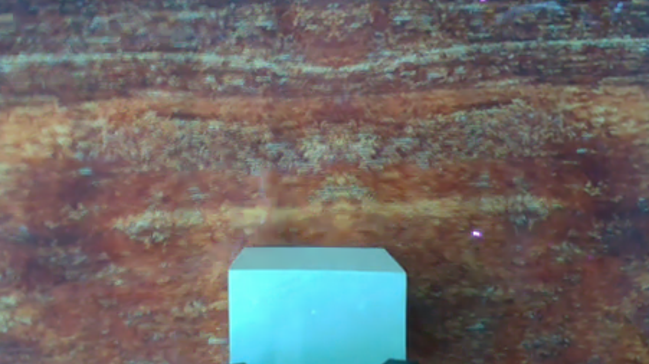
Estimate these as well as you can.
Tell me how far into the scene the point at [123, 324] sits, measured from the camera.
The camera is 10.6 inches from the point at [123, 324].

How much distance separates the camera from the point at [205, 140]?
I'd say 10.7 inches.

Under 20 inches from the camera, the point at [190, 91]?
Yes.

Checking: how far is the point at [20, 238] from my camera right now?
About 10.4 inches from the camera.

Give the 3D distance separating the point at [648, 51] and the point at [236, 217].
Best guess: 7.5 inches.

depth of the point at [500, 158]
It's about 11.0 inches away.

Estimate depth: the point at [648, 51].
It's about 11.2 inches away.

